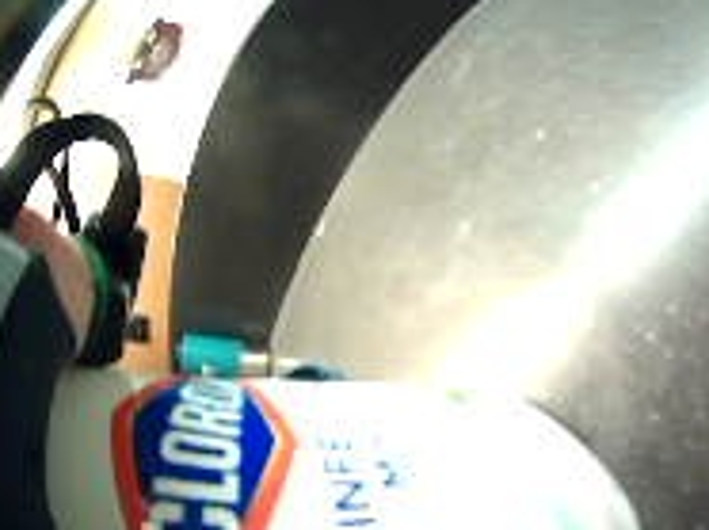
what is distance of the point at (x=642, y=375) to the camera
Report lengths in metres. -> 0.07 metres.
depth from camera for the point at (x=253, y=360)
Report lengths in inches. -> 19 inches.
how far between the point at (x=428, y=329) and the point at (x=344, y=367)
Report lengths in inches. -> 4 inches.
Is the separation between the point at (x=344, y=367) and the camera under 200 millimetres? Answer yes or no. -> No.
